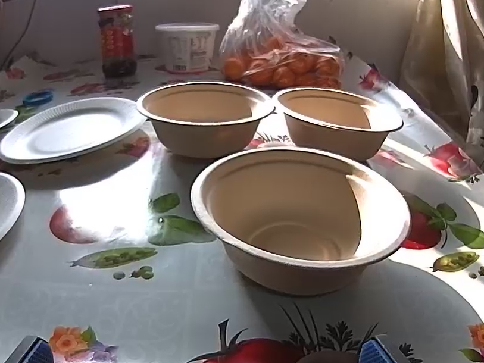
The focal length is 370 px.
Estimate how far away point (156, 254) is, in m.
0.24
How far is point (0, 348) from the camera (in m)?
0.18
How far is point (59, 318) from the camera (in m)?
0.20
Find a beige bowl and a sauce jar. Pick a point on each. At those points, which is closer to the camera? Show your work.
Beige bowl: at (219, 109), depth ≈ 38.0 cm
Sauce jar: at (116, 39), depth ≈ 58.0 cm
Depths: 38.0 < 58.0
Closer to the camera: beige bowl
